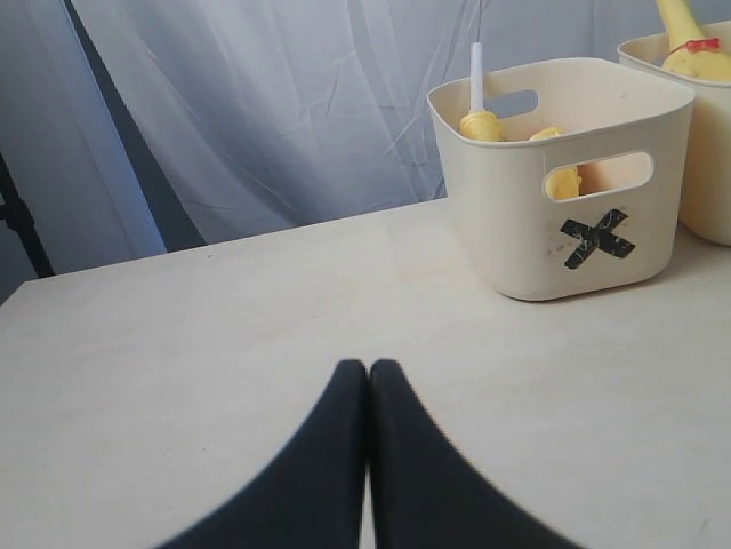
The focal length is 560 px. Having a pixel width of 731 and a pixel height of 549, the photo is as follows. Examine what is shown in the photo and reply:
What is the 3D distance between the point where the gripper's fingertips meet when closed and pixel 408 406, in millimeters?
26

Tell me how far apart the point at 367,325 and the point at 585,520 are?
23.7cm

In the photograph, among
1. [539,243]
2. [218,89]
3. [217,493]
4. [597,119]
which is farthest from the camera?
[218,89]

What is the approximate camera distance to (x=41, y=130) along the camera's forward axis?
0.992 meters

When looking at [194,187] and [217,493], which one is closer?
[217,493]

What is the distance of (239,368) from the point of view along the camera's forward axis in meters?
0.477

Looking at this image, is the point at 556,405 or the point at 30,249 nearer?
the point at 556,405

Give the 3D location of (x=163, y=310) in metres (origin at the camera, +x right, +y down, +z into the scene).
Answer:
(-0.210, 0.065, 0.593)

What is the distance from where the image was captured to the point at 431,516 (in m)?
0.065

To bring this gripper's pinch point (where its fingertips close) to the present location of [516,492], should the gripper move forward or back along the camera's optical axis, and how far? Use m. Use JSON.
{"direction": "forward", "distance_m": 0.205}

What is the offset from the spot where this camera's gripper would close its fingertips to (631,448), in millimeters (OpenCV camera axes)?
(156, 86, 216)

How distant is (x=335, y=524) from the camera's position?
0.062m

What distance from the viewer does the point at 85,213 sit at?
108.9 cm

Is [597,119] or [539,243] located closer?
[539,243]

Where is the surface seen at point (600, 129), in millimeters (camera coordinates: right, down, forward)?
(162, -81, 389)

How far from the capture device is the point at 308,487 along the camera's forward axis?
71 millimetres

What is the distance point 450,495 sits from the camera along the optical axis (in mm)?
69

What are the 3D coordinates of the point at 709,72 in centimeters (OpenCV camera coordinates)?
(34.0, -17.3, 55.8)

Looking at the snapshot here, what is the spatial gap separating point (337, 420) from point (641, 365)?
0.364 meters

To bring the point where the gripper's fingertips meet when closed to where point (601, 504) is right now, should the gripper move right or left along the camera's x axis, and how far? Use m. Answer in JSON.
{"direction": "right", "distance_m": 0.127}

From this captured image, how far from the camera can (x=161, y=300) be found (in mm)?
614

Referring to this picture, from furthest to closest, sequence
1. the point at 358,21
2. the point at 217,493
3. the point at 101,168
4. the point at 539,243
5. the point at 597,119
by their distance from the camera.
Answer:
the point at 101,168 > the point at 358,21 > the point at 597,119 > the point at 539,243 > the point at 217,493

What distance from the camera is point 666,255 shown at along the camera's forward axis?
0.463m

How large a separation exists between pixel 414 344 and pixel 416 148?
1.414 feet

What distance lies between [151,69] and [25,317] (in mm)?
401

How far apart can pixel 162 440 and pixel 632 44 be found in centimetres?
60.6

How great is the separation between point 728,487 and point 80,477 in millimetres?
410
